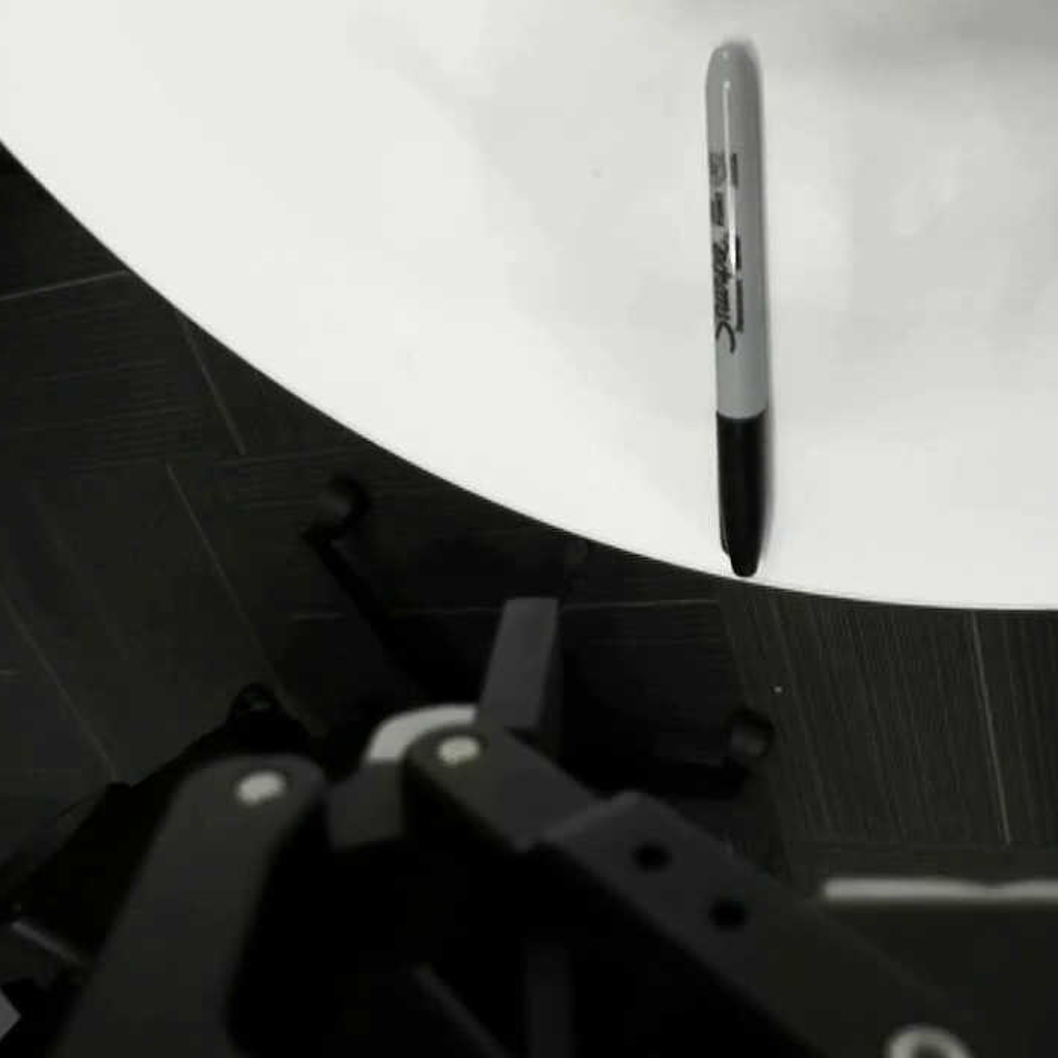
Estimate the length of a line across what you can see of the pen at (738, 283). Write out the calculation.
Real size ≈ 13.7 cm
Edges: (731, 41), (748, 576)
Size in pixels = sqrt((748 - 731)^2 + (576 - 41)^2) = 535 px
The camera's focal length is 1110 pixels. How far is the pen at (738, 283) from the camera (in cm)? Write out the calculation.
Depth = focal length * real size / size in pixels = 1110 * 13.7 / 535 = 28.4 cm
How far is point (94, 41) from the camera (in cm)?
29.1
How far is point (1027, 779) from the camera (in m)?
1.265
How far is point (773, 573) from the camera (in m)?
0.312
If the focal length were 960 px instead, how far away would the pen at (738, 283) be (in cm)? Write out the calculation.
Depth = focal length * real size / size in pixels = 960 * 13.7 / 535 = 24.6 cm
